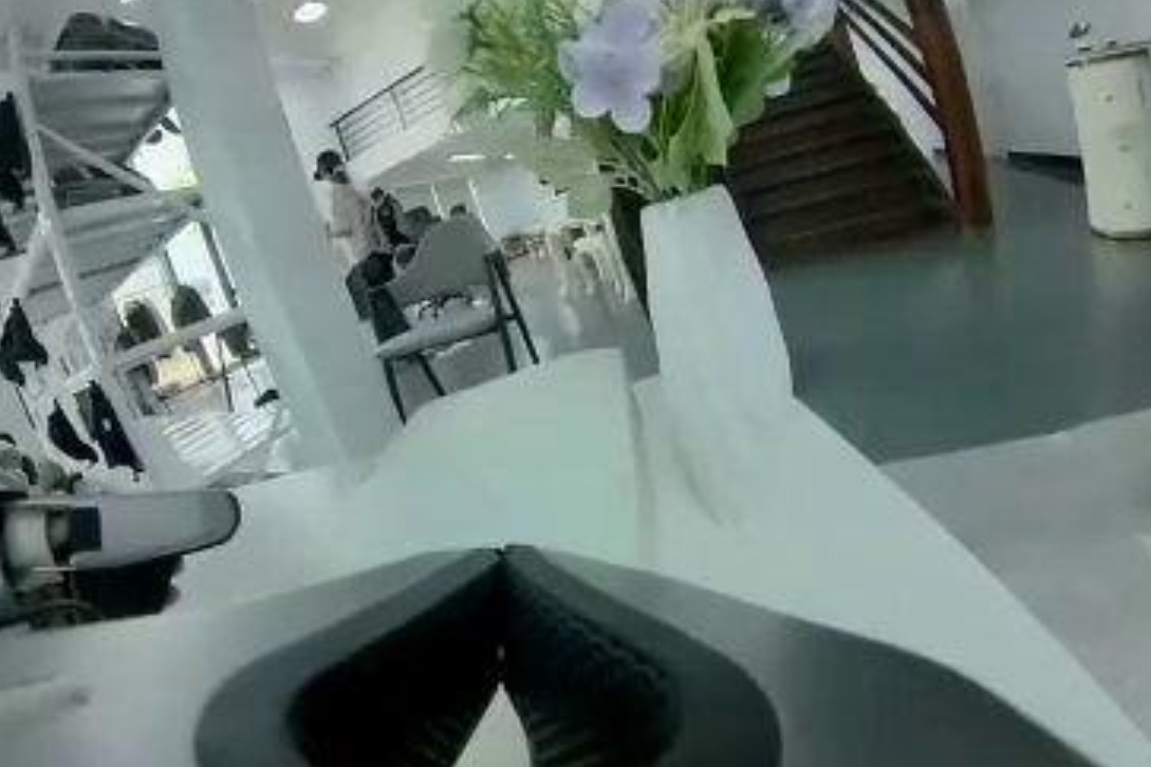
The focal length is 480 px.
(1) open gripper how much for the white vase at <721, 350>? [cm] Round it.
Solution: 7 cm
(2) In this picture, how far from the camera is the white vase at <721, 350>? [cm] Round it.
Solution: 25 cm
